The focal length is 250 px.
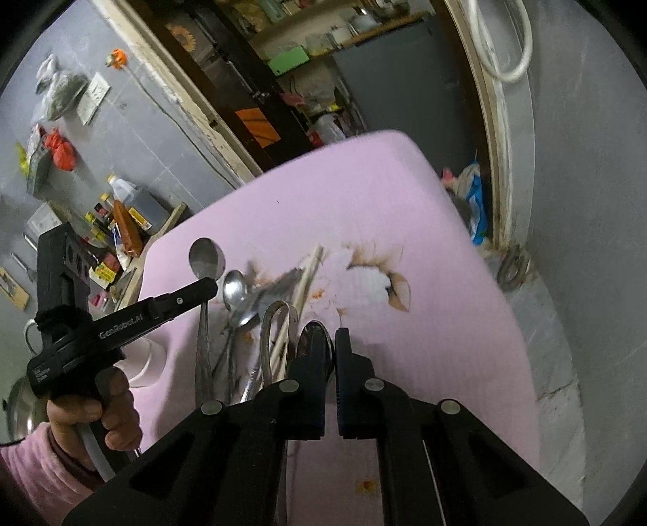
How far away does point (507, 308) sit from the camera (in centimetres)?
11.8

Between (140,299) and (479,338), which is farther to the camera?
(140,299)

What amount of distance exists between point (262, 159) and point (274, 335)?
660 millimetres

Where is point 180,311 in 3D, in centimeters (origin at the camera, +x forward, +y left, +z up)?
(16.7, 11.1, -3.0)

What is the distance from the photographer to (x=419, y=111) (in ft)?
2.536

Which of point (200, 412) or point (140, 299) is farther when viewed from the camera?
point (140, 299)

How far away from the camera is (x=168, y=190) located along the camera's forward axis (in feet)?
2.091

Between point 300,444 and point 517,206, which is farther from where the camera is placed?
point 517,206

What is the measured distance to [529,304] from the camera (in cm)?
65.1

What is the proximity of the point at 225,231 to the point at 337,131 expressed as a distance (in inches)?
51.27

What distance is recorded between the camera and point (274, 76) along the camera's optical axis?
3.917 feet

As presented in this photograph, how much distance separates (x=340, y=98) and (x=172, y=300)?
1.544 meters

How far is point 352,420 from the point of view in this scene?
0.213 ft

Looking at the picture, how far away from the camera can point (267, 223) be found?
29.1cm

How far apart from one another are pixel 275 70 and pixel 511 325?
5.813ft

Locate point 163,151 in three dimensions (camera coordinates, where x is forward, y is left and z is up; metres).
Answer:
(0.535, 0.462, 0.347)

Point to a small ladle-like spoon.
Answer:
(311,336)

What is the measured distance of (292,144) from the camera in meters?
1.292
